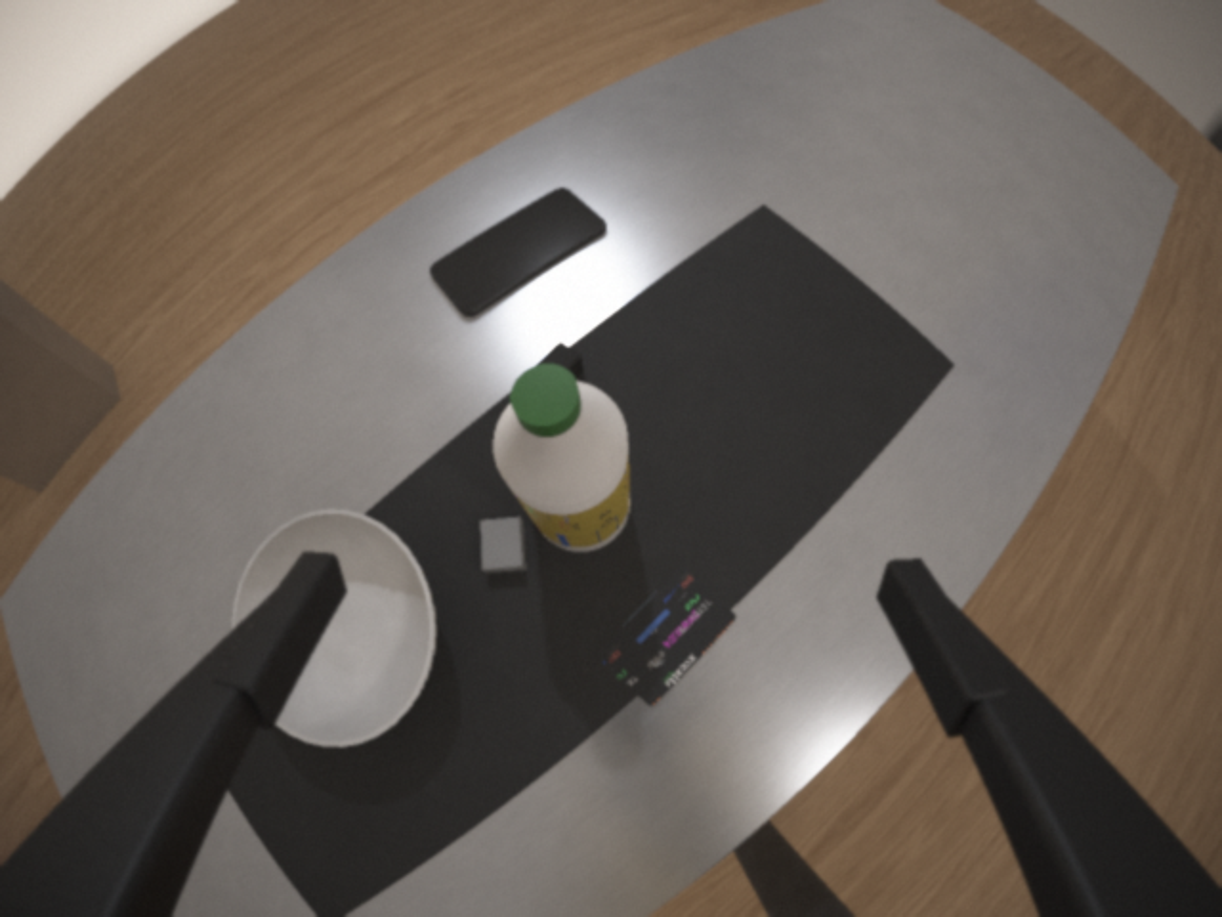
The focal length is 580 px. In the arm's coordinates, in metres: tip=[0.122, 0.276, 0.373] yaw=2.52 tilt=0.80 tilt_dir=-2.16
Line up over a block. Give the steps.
Block: pixel (503, 545)
Going straight down, the gripper lands at: (628, 637)
Offset right in the picture ≈ -0.086 m
Offset up in the picture ≈ 0.061 m
Picture right, in the arm's axes = (cos(yaw), sin(yaw)) = (cos(2.52), sin(2.52)) = (-0.813, 0.582)
Picture up, in the arm's axes = (-sin(yaw), cos(yaw)) = (-0.582, -0.813)
Move = offset right × picture right + offset up × picture up = -0.086 × (-0.813, 0.582) + 0.061 × (-0.582, -0.813) = (0.034, -0.100) m
Target = tip + move = (0.122, 0.276) + (0.034, -0.100) = (0.156, 0.176) m
Distance to move = √(0.034² + (-0.100)²) = 0.106 m
Lined up to begin with (within 0.02 m)? 0.106 ≥ 0.02, so no
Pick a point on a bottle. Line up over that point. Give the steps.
Bottle: pixel (566, 457)
Going straight down, the gripper lands at: (628, 637)
Offset right in the picture ≈ -0.027 m
Offset up in the picture ≈ 0.078 m
Picture right, in the arm's axes = (cos(yaw), sin(yaw)) = (cos(2.52), sin(2.52)) = (-0.813, 0.582)
Picture up, in the arm's axes = (-sin(yaw), cos(yaw)) = (-0.582, -0.813)
Move = offset right × picture right + offset up × picture up = -0.027 × (-0.813, 0.582) + 0.078 × (-0.582, -0.813) = (-0.023, -0.079) m
Target = tip + move = (0.122, 0.276) + (-0.023, -0.079) = (0.099, 0.197) m
Distance to move = √((-0.023)² + (-0.079)²) = 0.082 m
Lined up to begin with (within 0.02 m)? 0.082 ≥ 0.02, so no
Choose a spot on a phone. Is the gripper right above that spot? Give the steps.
Phone: pixel (516, 251)
Going straight down, the gripper lands at: (628, 637)
Offset right in the picture ≈ -0.099 m
Offset up in the picture ≈ 0.323 m
Picture right, in the arm's axes = (cos(yaw), sin(yaw)) = (cos(2.52), sin(2.52)) = (-0.813, 0.582)
Picture up, in the arm's axes = (-sin(yaw), cos(yaw)) = (-0.582, -0.813)
Move = offset right × picture right + offset up × picture up = -0.099 × (-0.813, 0.582) + 0.323 × (-0.582, -0.813) = (-0.107, -0.320) m
Target = tip + move = (0.122, 0.276) + (-0.107, -0.320) = (0.015, -0.044) m
Distance to move = √((-0.107)² + (-0.320)²) = 0.337 m
Lined up (within 0.02 m)? 0.337 ≥ 0.02, so no
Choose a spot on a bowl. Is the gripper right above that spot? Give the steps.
Bowl: pixel (363, 631)
Going straight down, the gripper lands at: (628, 637)
Offset right in the picture ≈ -0.191 m
Offset up in the picture ≈ -0.004 m
Picture right, in the arm's axes = (cos(yaw), sin(yaw)) = (cos(2.52), sin(2.52)) = (-0.813, 0.582)
Picture up, in the arm's axes = (-sin(yaw), cos(yaw)) = (-0.582, -0.813)
Move = offset right × picture right + offset up × picture up = -0.191 × (-0.813, 0.582) + (-0.004) × (-0.582, -0.813) = (0.158, -0.108) m
Target = tip + move = (0.122, 0.276) + (0.158, -0.108) = (0.280, 0.168) m
Distance to move = √(0.158² + (-0.108)²) = 0.191 m
Lined up (within 0.02 m)? 0.191 ≥ 0.02, so no
